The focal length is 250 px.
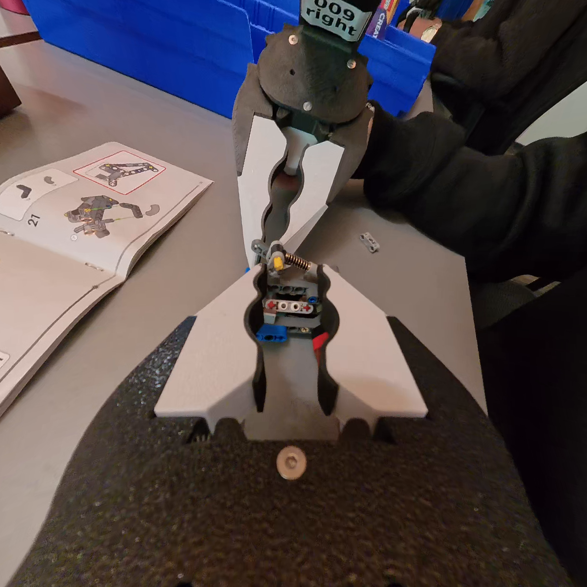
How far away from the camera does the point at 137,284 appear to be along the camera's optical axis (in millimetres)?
174

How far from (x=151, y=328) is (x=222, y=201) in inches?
5.41

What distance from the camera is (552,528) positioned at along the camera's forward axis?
14.0cm

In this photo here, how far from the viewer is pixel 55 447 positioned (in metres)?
0.120

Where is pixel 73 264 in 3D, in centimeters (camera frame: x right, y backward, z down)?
(-15.0, -16.8, -1.9)

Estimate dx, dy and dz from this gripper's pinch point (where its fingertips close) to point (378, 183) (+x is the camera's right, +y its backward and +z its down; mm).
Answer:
(92, -113, -104)

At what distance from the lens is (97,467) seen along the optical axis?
0.052 meters

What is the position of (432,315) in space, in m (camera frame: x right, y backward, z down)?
(0.127, -0.226, 0.020)

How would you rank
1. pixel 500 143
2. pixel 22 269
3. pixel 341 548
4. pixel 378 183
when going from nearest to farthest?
pixel 341 548 → pixel 22 269 → pixel 378 183 → pixel 500 143

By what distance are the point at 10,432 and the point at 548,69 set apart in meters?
1.215

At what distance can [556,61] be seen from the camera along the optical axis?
672mm

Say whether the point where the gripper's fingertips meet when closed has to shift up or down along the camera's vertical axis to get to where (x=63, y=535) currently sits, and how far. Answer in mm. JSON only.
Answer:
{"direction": "down", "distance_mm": 57}

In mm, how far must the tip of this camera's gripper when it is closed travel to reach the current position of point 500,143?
1137

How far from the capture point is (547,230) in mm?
244

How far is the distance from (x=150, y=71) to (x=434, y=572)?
45.5 centimetres

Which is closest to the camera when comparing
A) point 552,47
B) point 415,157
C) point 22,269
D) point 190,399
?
point 190,399

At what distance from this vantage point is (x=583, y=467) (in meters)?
0.136

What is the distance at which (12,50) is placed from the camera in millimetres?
282

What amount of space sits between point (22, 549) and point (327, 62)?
0.296 metres

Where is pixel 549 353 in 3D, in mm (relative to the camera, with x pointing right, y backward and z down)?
(187, -180, 44)

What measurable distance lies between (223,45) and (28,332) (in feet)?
1.025

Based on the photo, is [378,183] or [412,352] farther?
[378,183]

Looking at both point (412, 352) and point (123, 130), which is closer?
point (412, 352)

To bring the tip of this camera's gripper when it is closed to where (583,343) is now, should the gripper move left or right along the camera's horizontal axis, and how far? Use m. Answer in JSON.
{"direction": "right", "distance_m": 0.191}

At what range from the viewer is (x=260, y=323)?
0.110 m

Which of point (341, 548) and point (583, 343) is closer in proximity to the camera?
point (341, 548)

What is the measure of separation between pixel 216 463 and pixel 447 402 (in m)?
0.059
